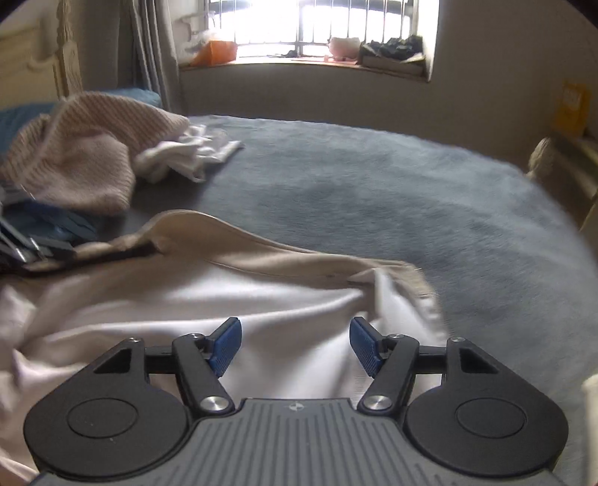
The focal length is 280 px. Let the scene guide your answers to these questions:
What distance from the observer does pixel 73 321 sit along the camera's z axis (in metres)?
0.244

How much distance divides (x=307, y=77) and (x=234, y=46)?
57.6 cm

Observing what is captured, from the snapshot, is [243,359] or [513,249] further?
[513,249]

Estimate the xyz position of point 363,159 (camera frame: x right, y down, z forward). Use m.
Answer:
(0.141, -0.206, 0.552)

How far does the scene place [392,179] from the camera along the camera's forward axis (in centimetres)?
48.9

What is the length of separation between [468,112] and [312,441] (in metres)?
1.499

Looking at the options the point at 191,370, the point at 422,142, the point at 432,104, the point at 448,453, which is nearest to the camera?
the point at 448,453

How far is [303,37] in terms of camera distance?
5.181 feet

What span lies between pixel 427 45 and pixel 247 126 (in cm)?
121.1

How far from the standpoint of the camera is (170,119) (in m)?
0.530

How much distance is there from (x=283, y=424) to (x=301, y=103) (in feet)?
4.913

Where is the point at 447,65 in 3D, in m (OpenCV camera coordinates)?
(0.718, -0.910, 0.947)

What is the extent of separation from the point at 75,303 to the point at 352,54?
1807 millimetres

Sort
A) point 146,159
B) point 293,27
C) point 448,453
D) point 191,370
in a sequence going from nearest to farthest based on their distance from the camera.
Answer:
point 448,453 < point 191,370 < point 146,159 < point 293,27

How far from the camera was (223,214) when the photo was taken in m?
0.405

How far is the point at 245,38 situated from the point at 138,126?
1850 millimetres

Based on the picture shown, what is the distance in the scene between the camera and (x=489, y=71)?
0.867m

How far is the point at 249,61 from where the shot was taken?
1.246 meters

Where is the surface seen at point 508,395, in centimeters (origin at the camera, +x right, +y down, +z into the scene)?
(5.3, 3.5, 4.8)

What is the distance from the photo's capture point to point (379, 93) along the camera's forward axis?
1160 millimetres

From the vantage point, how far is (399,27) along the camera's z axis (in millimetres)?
1340

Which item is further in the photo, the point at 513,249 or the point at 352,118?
the point at 352,118

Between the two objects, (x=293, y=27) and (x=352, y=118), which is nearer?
(x=352, y=118)
